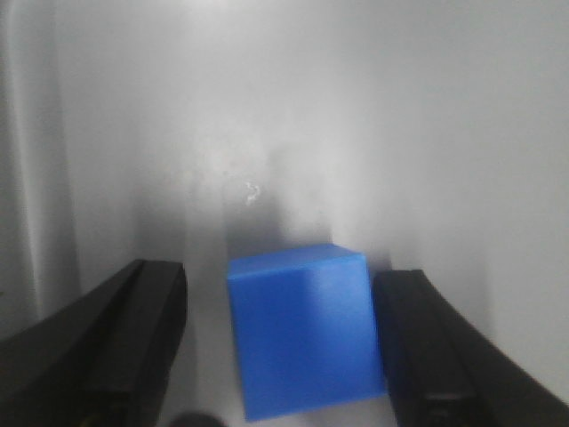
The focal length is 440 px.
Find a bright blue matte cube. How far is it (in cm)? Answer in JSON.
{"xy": [303, 306], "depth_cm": 10.7}
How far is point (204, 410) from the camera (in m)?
0.139
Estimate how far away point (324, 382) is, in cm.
10.6
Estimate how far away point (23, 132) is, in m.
0.131
